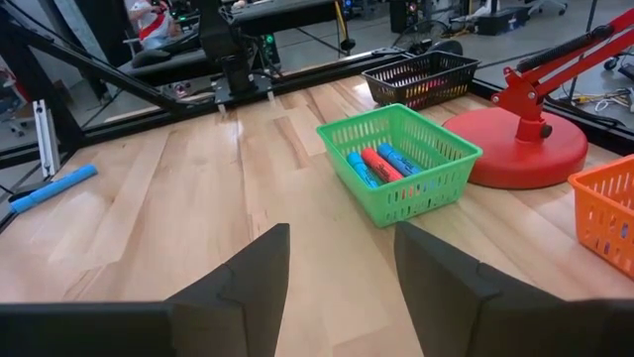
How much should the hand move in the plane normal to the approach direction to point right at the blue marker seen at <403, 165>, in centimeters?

Right 8.8 cm and down 5.3 cm

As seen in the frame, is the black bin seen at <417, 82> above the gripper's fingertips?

Yes

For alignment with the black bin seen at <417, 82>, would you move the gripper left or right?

Right

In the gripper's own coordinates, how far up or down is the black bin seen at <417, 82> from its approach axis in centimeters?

Up 2.5 cm

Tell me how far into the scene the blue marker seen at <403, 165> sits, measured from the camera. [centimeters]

35.6 cm

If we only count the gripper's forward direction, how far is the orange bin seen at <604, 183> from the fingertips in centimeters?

13.0 cm

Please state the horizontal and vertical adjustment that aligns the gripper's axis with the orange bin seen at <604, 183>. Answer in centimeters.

Right 21.0 cm and down 3.1 cm

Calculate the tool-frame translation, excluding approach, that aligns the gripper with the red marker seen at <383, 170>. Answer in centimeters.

Right 6.6 cm and down 5.8 cm

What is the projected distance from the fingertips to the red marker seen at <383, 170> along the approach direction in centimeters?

24.1 cm

